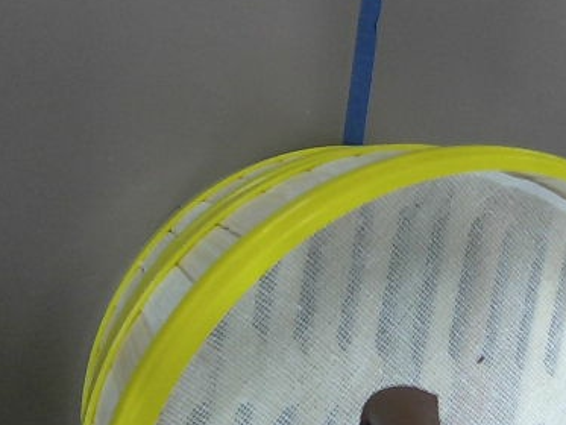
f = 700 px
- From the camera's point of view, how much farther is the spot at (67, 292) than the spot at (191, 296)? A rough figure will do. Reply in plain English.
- 0.10 m.
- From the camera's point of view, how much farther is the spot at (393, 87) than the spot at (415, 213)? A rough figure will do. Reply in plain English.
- 0.09 m.
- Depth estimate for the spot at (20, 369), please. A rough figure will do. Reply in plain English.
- Depth: 0.29 m.
